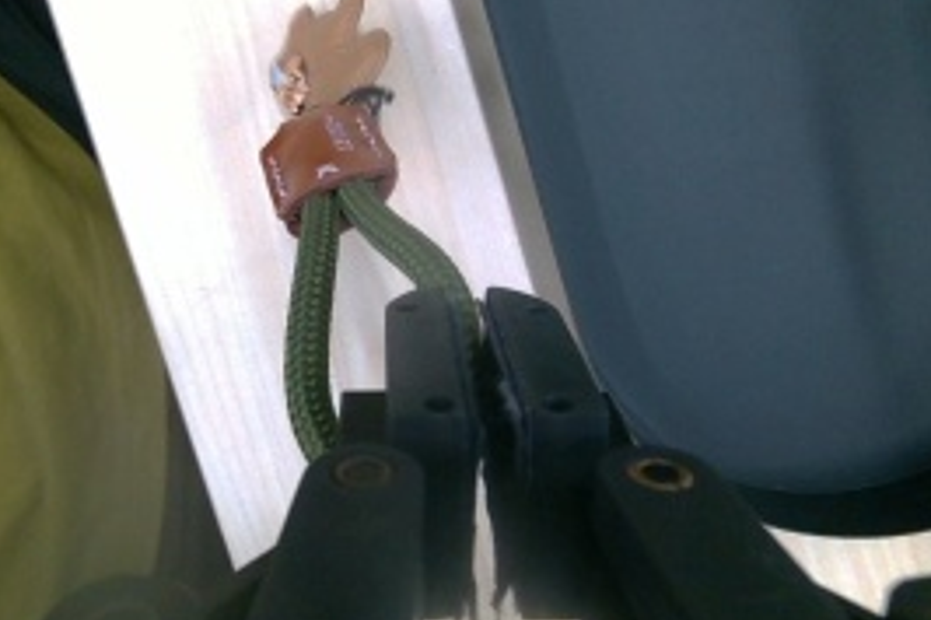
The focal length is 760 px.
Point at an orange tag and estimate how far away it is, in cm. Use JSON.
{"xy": [323, 152], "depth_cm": 16.3}
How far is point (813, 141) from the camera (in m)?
0.223
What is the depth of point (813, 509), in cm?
22.8
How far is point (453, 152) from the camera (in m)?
0.236
